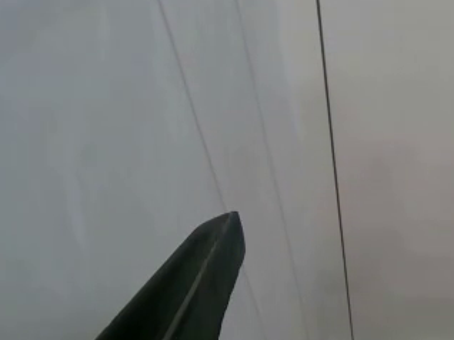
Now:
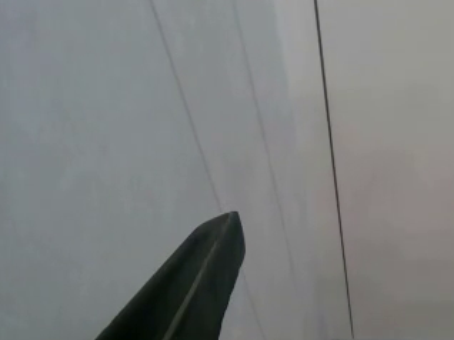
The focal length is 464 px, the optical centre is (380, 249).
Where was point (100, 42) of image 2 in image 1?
[175, 215]
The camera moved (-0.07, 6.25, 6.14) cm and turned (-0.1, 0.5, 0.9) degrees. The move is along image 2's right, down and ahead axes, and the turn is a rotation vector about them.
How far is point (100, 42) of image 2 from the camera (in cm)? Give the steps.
In image 1: (175, 215)
Lens distortion: small
Corrected for the turn = (175, 215) rotated by (0.1, -0.5, -0.9) degrees = (170, 217)
Shift in y = 217 - 42 = 175 px
Pixels from centre = 217 - 249 = -32 px
Depth = (focal length * move down - pixels from centre * move ahead) / shift = (464 * 6.25 - (-32) * 6.14) / 175 = (2900 - (-196.48)) / 175 = 3096.48 / 175 = 17.7 cm
